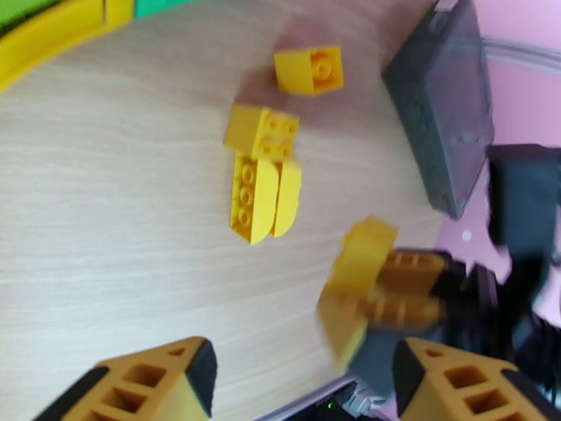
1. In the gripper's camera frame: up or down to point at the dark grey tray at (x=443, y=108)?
up
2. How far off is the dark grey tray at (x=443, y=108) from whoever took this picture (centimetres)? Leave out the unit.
31.1
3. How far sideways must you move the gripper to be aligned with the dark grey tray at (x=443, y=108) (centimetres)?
15.5 right
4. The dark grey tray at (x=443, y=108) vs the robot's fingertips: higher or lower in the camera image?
higher
